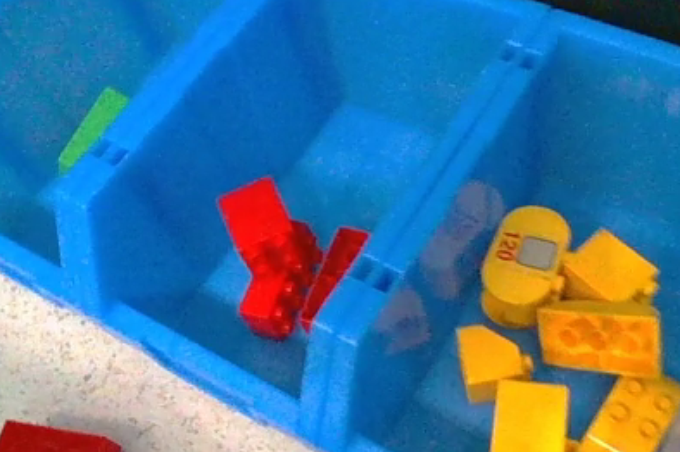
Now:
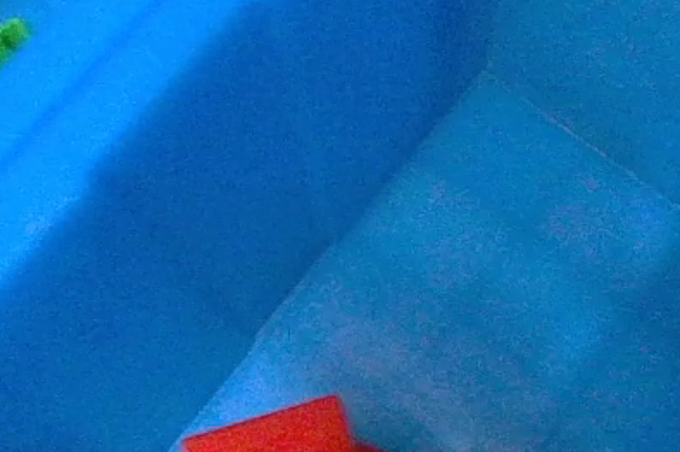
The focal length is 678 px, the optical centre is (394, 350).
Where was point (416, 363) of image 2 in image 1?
[328, 212]
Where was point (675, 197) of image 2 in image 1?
[435, 126]
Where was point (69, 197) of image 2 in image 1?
[185, 96]
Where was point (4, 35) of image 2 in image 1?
hidden
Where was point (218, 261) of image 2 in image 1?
[232, 150]
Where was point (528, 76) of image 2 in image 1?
[362, 91]
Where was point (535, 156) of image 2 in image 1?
[374, 125]
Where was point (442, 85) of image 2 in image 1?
[322, 98]
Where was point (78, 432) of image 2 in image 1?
[186, 209]
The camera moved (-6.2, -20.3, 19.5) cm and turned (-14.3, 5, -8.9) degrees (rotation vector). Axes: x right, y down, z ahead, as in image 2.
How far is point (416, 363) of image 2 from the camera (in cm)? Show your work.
Match in image 1: (328, 212)
Lens distortion: small
Without the rotation = (328, 212) rotated by (14.3, -5, 8.9) degrees = (297, 5)
Disparity in y = 5 - 363 = -358 px
Pixels from centre = 5 - 350 = -345 px
Depth = (focal length × move down - pixels from centre × move ahead) / disparity = (678 × (-20.3) - (-345) × 19.5) / (-358) = (-13763.4 - (-6727.5)) / (-358) = -7035.9 / (-358) = 19.7 cm
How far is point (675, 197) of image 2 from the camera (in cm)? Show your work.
Match in image 1: (435, 126)
Lens distortion: small
Without the rotation = (435, 126) rotated by (14.3, -5, 8.9) degrees = (430, -75)
Disparity in y = -75 - 197 = -272 px
Pixels from centre = -75 - 350 = -425 px
Depth = (focal length × move down - pixels from centre × move ahead) / disparity = (678 × (-20.3) - (-425) × 19.5) / (-272) = (-13763.4 - (-8287.5)) / (-272) = -5475.9 / (-272) = 20.1 cm
